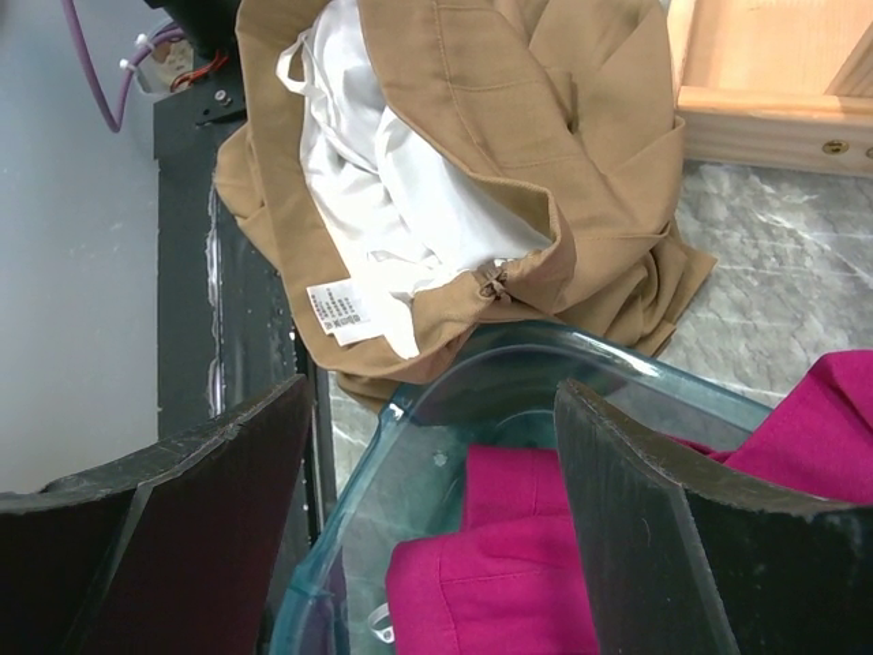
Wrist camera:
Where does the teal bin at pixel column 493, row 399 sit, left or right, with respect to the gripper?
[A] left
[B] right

[B]

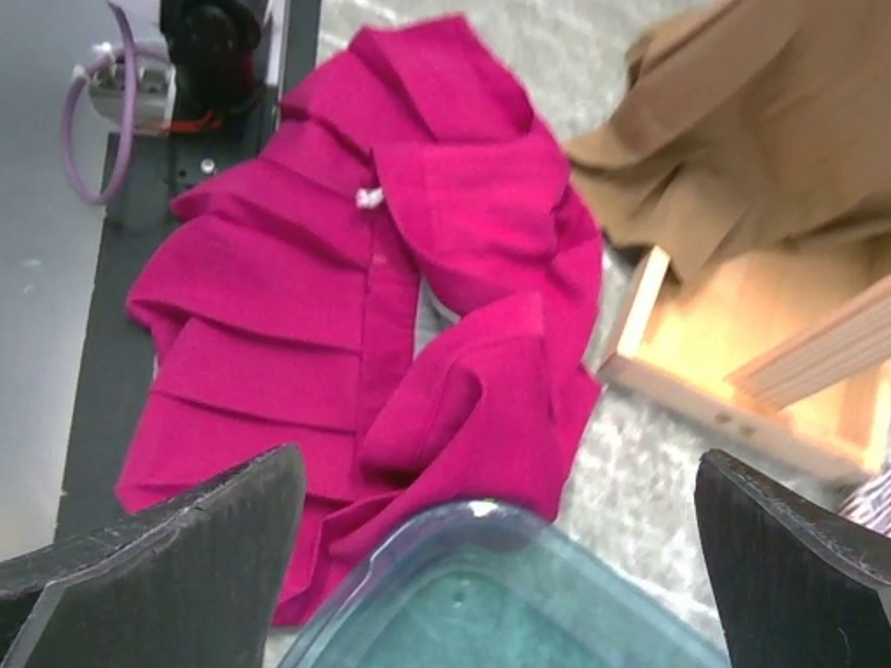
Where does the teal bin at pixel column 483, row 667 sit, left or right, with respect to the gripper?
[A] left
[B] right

[A]

